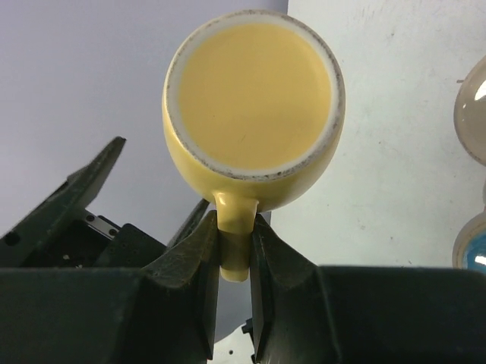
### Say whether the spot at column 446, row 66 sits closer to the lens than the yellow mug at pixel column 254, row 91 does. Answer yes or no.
No

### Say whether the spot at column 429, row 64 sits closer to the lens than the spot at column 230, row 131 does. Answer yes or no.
No

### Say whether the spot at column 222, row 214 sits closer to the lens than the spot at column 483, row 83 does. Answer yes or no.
Yes

